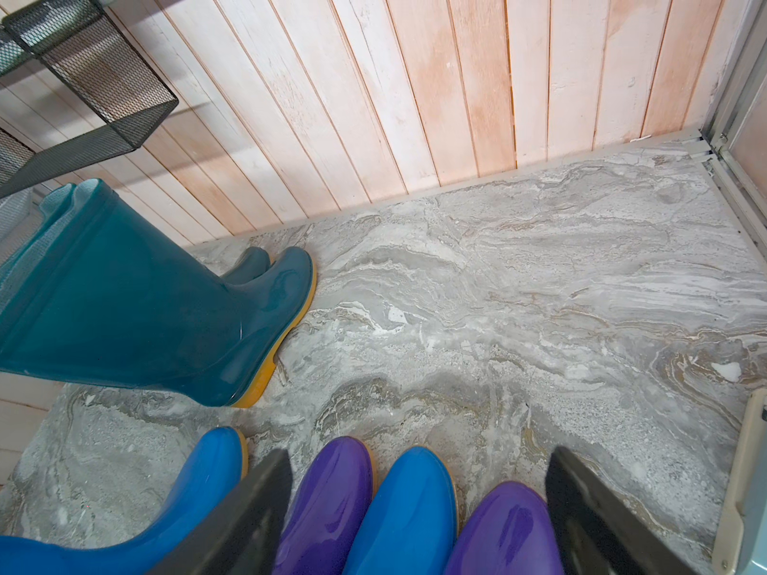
### A curtain is lowered over the photo from its top edge. Which of the bright blue boot @ (406, 537) or the teal boot @ (102, 308) gets covered first? Format: JSON
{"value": "the teal boot"}

### If the photo were cut along a vertical line running between the purple glossy rubber boot @ (332, 501) and the teal boot @ (102, 308), which piece would hold the purple glossy rubber boot @ (332, 501), the right or left one? Format: JSON
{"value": "right"}

### Of the bright blue boot @ (406, 537) and the teal boot @ (102, 308), how many sit further left in the photo than the teal boot @ (102, 308): one or none? Format: JSON
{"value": "none"}

### After turning the picture upside down, would the teal boot @ (102, 308) end up nearer the top edge than the bright blue boot @ (406, 537)? Format: JSON
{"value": "no"}

